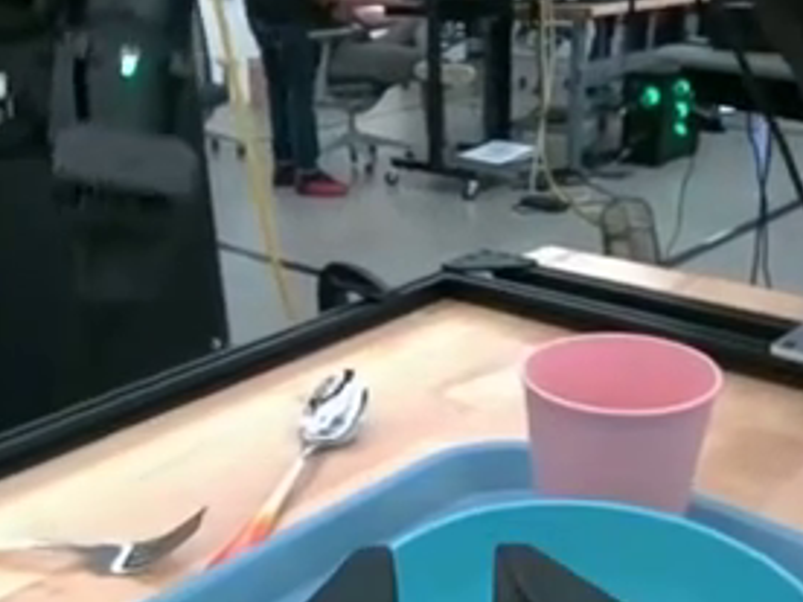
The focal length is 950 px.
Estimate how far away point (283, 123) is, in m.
4.474
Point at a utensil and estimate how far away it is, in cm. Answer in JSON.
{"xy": [123, 556], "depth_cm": 48.7}
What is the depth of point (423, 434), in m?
0.597
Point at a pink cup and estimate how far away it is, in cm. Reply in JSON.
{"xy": [661, 373], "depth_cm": 41.6}
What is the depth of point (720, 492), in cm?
50.9
